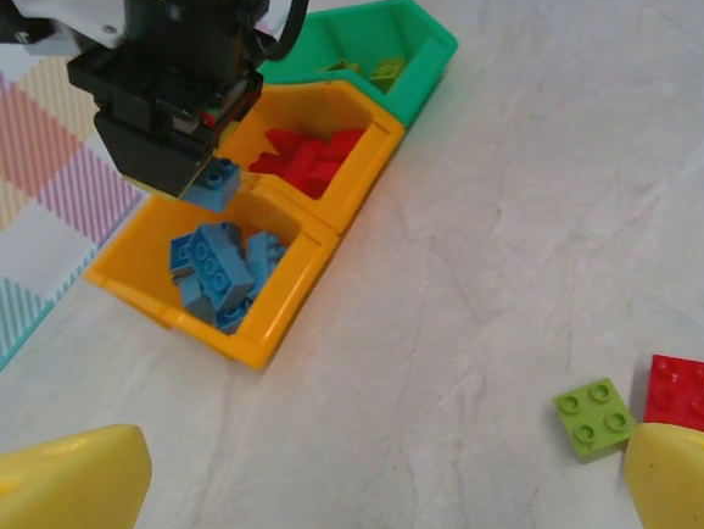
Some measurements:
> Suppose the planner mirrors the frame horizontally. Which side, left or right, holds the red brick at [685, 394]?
left
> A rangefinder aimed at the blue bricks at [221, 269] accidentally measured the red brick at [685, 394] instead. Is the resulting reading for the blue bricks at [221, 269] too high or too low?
too low
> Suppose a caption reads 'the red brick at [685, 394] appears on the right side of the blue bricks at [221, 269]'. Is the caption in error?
no
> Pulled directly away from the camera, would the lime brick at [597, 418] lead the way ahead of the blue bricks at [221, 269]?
no
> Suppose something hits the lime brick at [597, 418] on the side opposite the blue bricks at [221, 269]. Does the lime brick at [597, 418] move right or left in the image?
left
